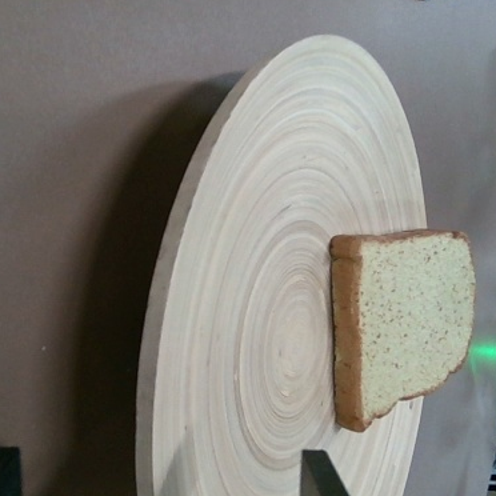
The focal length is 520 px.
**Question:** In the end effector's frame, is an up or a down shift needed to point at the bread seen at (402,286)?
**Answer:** up

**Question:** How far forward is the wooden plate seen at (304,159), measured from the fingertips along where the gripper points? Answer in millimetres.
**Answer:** approx. 96 millimetres

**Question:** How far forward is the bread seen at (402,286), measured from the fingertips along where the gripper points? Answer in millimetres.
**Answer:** approx. 155 millimetres

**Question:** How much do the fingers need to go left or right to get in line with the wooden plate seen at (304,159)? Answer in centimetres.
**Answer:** 6.3 centimetres right

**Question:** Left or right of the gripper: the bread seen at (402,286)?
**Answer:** right

